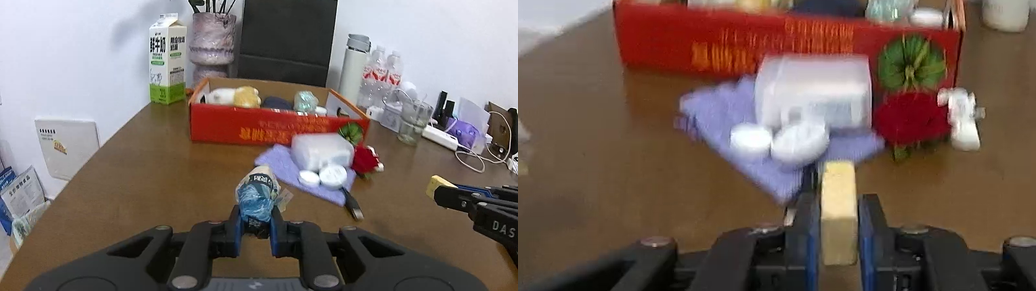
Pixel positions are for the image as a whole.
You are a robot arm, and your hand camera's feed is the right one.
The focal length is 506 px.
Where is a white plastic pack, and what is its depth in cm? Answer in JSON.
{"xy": [814, 97], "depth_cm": 35.5}
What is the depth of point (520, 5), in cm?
102.8
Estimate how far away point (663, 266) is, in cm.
8.1
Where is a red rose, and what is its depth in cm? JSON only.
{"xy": [911, 117], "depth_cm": 35.7}
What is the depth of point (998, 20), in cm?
62.7
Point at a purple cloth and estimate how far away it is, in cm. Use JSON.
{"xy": [729, 120], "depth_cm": 37.9}
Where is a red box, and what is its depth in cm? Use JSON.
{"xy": [789, 43], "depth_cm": 42.7}
